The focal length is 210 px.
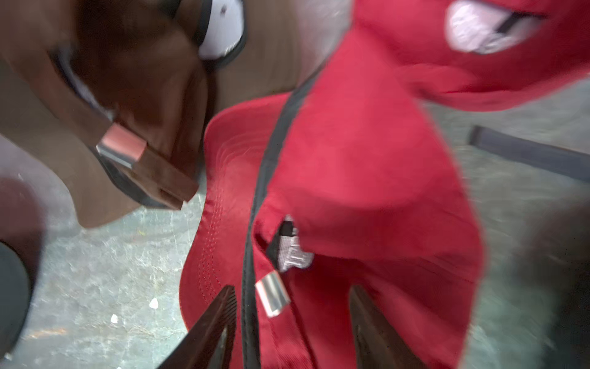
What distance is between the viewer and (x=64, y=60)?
0.394 feet

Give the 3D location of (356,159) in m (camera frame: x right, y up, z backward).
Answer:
(0.032, 0.010, -0.101)

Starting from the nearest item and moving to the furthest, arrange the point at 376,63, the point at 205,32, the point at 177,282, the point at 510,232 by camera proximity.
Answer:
the point at 376,63
the point at 510,232
the point at 177,282
the point at 205,32

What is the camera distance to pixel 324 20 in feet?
0.809

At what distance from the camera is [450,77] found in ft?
0.487

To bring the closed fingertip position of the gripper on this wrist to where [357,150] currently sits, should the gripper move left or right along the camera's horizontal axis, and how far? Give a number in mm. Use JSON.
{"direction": "right", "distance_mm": 31}

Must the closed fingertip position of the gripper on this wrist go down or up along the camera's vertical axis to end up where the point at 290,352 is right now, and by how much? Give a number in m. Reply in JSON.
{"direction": "down", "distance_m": 0.039}

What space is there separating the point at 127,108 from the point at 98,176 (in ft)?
0.506

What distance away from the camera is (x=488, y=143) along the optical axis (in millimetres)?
177

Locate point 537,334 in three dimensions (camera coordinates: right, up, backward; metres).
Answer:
(0.173, -0.101, -0.146)

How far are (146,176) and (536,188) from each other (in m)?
0.298

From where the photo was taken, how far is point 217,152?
0.180 metres

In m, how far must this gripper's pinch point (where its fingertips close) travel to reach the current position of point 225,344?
0.035

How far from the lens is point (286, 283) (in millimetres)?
136

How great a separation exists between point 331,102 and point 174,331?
239 mm

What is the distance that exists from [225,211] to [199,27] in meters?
0.238

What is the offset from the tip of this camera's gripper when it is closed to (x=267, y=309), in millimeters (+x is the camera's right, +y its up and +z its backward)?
(-15, -25, -35)

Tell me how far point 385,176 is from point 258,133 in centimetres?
9.2

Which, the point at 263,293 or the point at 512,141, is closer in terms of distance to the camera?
the point at 263,293

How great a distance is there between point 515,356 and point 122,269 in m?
0.355

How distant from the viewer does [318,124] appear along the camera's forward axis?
10.1 centimetres

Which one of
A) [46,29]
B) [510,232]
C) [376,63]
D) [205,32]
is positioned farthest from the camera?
[205,32]

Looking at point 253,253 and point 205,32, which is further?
point 205,32

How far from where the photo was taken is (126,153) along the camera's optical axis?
0.133 m

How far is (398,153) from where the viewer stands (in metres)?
0.100

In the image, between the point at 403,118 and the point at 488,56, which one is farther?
the point at 488,56

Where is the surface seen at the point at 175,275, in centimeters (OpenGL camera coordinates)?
(-11.9, -9.0, -21.3)
